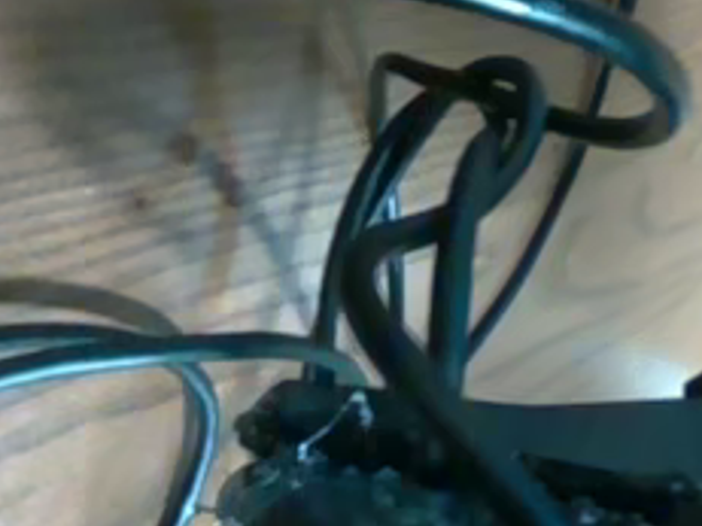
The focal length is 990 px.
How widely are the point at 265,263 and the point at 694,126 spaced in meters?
0.288

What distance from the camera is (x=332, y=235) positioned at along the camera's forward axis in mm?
241

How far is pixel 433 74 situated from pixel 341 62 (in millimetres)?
22

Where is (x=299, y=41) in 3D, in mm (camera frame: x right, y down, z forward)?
(-11, -48, 216)

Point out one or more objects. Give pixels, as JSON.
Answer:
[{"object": "small knot", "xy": [472, 92]}]

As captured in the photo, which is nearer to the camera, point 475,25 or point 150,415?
point 150,415

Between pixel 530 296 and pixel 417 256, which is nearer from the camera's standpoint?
pixel 417 256

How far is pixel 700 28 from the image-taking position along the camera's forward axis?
414 millimetres

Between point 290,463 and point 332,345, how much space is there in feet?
0.432

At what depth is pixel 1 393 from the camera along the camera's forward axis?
0.190 metres

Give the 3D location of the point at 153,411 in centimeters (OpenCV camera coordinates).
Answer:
(-4.1, 3.2, 22.4)

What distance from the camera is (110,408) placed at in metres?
0.214

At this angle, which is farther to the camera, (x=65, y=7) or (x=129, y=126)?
(x=129, y=126)

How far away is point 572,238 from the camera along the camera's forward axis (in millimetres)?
380

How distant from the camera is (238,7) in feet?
0.650

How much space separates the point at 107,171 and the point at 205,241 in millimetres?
33

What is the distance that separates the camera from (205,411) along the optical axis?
0.766 feet

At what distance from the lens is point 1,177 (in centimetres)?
17.2
